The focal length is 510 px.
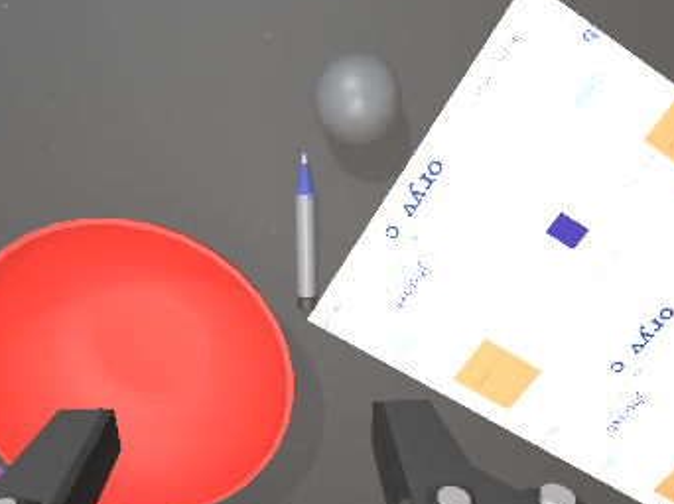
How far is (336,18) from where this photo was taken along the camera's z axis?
26.8 cm

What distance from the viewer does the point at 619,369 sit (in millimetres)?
332

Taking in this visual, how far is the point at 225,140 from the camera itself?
0.28m

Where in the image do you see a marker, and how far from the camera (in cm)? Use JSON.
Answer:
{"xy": [306, 239], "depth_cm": 28.5}

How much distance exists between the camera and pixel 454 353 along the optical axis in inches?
12.66

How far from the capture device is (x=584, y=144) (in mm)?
293

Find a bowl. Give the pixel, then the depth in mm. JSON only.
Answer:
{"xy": [129, 357], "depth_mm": 304}

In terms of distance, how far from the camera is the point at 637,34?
0.28 meters

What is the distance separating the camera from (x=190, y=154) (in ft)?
0.92

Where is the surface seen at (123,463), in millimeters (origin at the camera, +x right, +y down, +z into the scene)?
(-137, 135, 297)

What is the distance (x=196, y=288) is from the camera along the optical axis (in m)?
0.29
